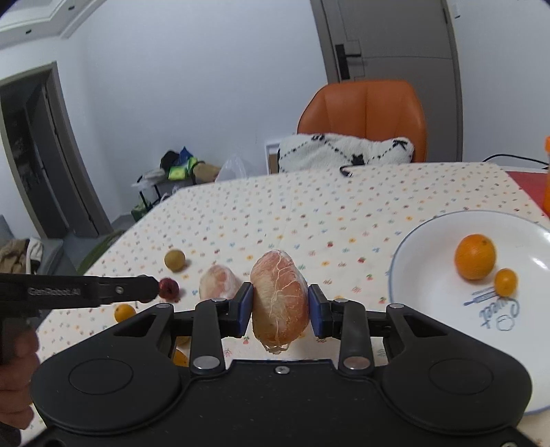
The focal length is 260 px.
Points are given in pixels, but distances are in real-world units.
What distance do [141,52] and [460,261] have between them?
7.449 ft

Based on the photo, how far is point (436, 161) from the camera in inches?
57.88

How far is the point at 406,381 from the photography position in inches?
1.80

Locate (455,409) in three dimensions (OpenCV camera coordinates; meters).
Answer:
(0.035, 0.037, 0.033)

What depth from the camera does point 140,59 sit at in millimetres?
1478

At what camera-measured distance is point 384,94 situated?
2.413ft

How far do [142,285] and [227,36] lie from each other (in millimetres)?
1769

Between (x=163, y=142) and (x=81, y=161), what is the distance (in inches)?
41.41

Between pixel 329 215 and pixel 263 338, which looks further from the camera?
pixel 329 215

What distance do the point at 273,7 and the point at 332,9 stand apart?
0.367 metres

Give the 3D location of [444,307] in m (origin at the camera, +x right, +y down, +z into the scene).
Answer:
(0.129, 0.064, 0.168)

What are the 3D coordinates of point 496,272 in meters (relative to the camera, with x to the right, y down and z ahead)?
(0.197, 0.042, 0.173)

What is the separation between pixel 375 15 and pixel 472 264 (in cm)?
162.2

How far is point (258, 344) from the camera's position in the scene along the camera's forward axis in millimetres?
189

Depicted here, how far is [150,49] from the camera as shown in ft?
4.684

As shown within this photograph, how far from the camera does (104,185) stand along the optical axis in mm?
2222

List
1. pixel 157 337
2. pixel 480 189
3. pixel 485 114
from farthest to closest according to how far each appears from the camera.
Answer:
pixel 485 114 > pixel 480 189 > pixel 157 337

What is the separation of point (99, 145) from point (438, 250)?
9.180ft

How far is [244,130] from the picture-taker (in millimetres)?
1673

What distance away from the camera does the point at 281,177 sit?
1.634 feet

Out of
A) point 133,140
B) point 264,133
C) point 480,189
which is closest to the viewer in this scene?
point 480,189

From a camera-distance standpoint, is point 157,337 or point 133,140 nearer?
point 157,337

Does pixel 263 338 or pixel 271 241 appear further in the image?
pixel 271 241
